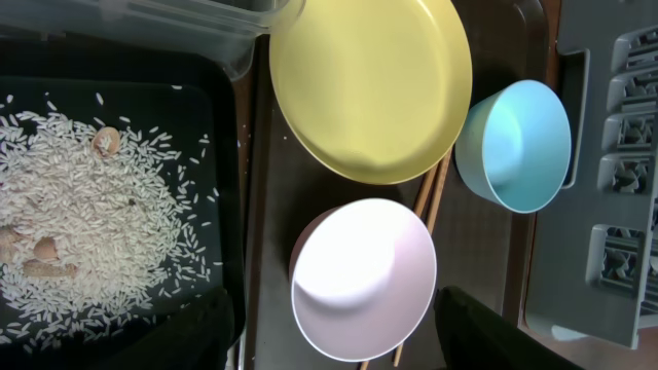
In the photo, the white bowl at pixel (364, 256) is found to the right of the gripper.
To point right at the black tray at pixel (129, 73), I need to shift 0.124 m to the left and 0.045 m up.
Ignoring sideways offset, the white bowl at pixel (364, 256) is ahead of the fingertips along the tool axis by 0.159 m.
To be level with the black tray at pixel (129, 73), the gripper must still advance 0.142 m.
